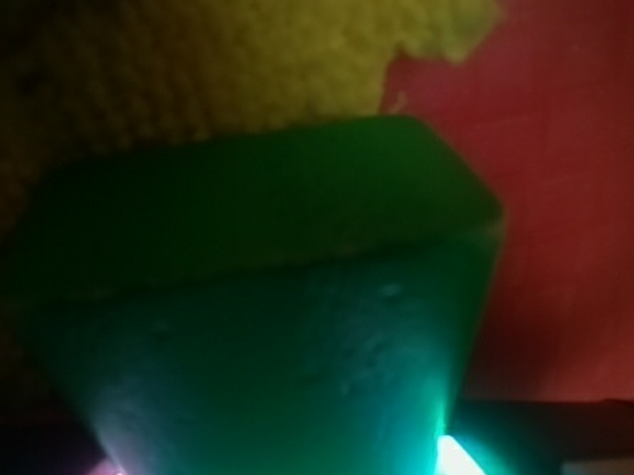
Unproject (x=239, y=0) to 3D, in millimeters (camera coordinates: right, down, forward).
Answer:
(-5, -17, 33)

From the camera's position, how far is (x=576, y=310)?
67mm

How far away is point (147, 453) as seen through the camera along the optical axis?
0.037m

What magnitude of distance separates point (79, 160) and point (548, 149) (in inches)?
1.85

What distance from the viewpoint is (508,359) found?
0.227 feet

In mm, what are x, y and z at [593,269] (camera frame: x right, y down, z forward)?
(37, 4, 64)

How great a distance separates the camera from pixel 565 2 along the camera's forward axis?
0.045 metres

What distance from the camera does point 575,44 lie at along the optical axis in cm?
4.7

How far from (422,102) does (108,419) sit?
40 mm

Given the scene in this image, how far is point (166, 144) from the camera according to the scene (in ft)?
0.117

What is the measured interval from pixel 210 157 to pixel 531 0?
0.109 feet

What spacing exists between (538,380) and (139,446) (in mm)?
62

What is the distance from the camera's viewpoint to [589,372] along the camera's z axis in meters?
0.076

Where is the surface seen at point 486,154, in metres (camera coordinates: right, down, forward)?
(0.018, -0.009, 0.051)

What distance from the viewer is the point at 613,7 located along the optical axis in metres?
0.047

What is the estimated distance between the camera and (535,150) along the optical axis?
5.2 centimetres
